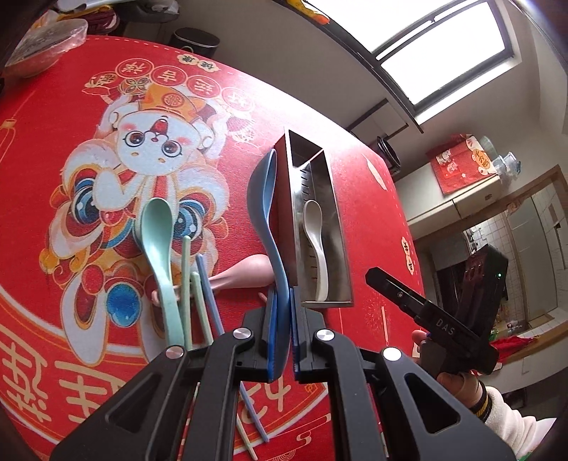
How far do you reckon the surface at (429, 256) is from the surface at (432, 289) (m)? 0.568
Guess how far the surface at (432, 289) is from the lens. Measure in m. 2.766
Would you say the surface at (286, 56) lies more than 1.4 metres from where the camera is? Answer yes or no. no
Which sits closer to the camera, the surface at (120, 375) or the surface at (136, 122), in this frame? surface at (120, 375)
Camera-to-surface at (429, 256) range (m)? 3.045
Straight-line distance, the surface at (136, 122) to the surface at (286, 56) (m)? 1.083
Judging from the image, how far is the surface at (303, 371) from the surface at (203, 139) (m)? 0.298
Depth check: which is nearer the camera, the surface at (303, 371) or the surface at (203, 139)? surface at (303, 371)
